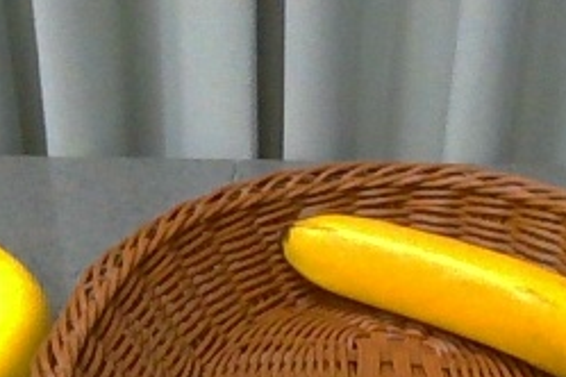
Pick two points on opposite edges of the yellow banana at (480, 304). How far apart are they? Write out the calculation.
True span ≈ 3.9 cm
Opposite edges: (466, 338), (501, 254)
Span in the image = √((501 − 466)² + (338 − 254)²) = 91 px
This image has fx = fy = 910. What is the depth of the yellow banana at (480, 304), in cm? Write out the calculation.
Depth = focal length × true span / span in the image = 910 × 3.9 / 91 = 39.0 cm
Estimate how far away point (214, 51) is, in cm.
61.8
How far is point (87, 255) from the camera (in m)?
0.511
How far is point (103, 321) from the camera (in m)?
0.335
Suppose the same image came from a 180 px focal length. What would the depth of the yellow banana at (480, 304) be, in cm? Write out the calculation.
Depth = focal length × true span / span in the image = 180 × 3.9 / 91 = 7.7 cm
